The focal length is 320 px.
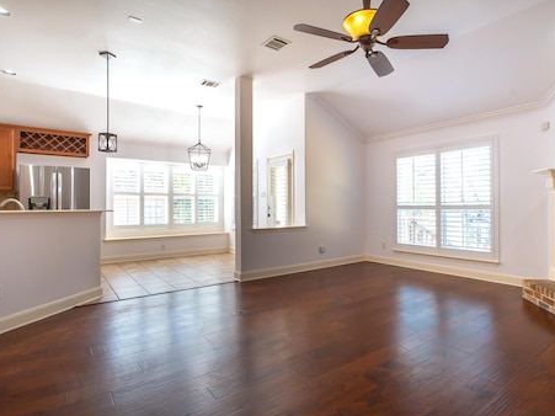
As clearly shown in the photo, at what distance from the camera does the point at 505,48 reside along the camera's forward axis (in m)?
3.42

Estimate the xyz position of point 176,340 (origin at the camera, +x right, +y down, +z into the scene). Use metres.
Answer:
(-0.85, 1.15, 2.91)

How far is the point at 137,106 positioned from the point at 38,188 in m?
2.19

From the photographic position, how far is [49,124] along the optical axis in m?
6.49

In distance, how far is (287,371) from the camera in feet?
7.33

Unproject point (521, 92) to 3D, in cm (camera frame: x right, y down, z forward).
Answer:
(327, -154, 386)

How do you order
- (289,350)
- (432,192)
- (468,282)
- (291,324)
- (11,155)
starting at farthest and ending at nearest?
1. (11,155)
2. (432,192)
3. (468,282)
4. (291,324)
5. (289,350)

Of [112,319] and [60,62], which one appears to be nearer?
[112,319]

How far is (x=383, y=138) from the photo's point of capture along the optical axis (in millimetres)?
6064

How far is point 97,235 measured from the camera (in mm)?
4342

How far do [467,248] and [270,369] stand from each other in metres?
3.97

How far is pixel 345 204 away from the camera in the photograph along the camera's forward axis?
6.20m

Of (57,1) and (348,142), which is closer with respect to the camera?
(57,1)

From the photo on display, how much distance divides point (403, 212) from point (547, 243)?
2337mm

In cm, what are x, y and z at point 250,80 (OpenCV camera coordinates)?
(-38, -198, 510)

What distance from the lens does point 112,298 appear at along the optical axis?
14.3 ft

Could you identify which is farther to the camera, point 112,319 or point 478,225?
point 478,225

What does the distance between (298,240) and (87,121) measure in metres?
4.61

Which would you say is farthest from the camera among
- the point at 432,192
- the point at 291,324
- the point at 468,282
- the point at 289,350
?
the point at 432,192

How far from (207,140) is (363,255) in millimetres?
4589

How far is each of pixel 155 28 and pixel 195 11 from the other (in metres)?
0.59

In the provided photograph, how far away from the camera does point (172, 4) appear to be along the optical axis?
3224mm

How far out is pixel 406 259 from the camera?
5.65 metres
